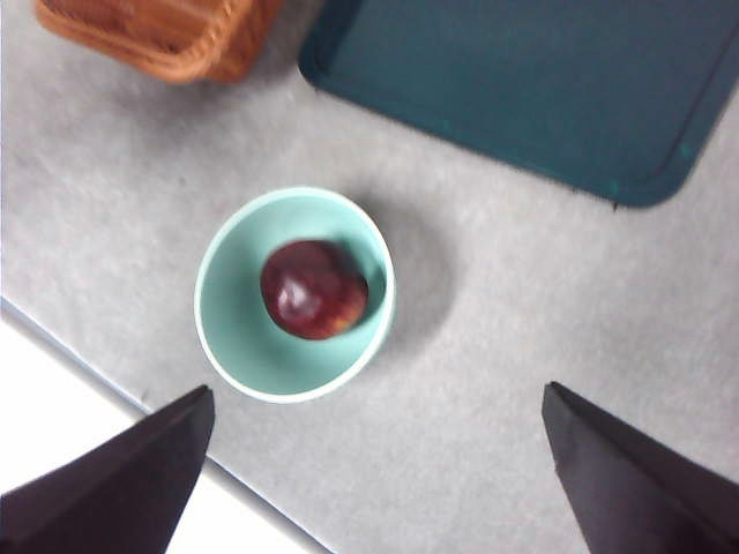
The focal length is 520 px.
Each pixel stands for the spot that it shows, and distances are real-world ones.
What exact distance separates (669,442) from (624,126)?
0.176 meters

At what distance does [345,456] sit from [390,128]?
0.703ft

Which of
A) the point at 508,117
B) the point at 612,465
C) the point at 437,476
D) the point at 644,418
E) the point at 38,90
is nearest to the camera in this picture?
the point at 612,465

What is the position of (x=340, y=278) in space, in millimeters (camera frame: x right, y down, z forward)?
(-22, 2, 290)

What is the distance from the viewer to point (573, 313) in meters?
0.294

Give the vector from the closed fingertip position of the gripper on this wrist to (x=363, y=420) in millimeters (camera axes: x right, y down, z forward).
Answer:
(-10, 59, 195)

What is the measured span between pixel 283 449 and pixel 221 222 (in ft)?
0.544

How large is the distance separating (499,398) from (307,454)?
12.3 cm

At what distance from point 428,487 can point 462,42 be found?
0.924ft

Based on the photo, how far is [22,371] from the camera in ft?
1.336

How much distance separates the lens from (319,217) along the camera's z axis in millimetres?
325

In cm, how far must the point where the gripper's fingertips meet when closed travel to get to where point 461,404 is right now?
19.1

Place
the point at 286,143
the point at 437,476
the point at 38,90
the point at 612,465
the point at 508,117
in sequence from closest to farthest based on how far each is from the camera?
the point at 612,465
the point at 437,476
the point at 508,117
the point at 286,143
the point at 38,90

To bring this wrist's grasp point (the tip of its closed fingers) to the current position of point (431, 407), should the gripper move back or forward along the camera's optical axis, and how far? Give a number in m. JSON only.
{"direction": "forward", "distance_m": 0.184}

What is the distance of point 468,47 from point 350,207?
0.480 feet

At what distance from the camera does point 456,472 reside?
0.971 ft

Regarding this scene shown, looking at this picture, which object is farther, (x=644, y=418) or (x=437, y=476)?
(x=437, y=476)

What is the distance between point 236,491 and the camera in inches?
13.16

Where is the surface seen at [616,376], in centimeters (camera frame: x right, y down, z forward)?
(12.8, 5.5, 28.1)

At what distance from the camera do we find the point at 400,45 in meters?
0.361

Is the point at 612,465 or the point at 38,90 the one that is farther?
the point at 38,90

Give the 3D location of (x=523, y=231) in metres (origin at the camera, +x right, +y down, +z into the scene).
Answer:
(0.087, -0.026, 0.312)

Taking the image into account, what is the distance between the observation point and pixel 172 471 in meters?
0.101

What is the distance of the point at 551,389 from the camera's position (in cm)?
11.8

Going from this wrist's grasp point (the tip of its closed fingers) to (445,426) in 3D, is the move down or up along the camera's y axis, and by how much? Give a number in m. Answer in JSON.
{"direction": "down", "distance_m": 0.058}

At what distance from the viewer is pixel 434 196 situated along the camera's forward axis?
333 mm
